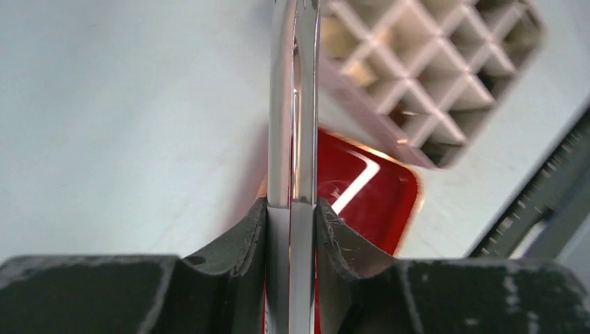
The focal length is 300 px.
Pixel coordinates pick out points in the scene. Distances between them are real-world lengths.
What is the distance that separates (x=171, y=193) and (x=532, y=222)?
0.457 metres

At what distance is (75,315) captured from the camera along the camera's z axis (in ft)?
0.098

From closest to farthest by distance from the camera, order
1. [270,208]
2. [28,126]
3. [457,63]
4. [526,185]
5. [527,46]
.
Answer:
[270,208] → [28,126] → [457,63] → [527,46] → [526,185]

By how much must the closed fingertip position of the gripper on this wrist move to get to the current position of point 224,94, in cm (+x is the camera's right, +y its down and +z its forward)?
(-6.2, -8.2, 11.6)

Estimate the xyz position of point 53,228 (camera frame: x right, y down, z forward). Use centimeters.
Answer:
(-20.0, 5.0, 24.2)

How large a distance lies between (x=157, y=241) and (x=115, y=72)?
5.80 inches

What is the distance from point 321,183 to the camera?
30.2 centimetres

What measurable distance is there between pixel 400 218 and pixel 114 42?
0.317 m

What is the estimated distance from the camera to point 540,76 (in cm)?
37.1

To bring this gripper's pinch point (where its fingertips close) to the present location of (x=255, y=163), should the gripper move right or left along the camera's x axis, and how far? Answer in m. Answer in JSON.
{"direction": "left", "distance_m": 0.037}

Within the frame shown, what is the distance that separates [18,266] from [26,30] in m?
0.273

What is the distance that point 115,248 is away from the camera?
258 millimetres

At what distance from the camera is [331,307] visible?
80mm

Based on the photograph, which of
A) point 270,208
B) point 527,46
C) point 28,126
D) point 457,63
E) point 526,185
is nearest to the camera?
point 270,208

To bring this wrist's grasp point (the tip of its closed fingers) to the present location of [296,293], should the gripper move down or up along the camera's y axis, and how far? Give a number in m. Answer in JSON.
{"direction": "down", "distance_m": 0.031}

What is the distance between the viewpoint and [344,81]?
240 millimetres

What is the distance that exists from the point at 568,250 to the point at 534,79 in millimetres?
259

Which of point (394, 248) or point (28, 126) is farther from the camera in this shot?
point (394, 248)

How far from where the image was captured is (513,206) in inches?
15.40

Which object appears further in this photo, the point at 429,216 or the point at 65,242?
the point at 429,216

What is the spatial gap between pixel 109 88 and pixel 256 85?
11.9cm

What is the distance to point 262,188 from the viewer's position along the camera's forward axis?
287mm

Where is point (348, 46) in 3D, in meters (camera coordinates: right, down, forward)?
(0.043, -0.101, 0.250)

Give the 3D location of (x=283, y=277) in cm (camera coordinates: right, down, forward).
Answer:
(-0.5, 4.3, 11.6)

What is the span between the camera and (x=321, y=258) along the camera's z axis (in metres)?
0.110

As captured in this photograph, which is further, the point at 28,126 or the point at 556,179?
the point at 556,179

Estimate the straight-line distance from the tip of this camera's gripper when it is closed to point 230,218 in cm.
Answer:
15.0
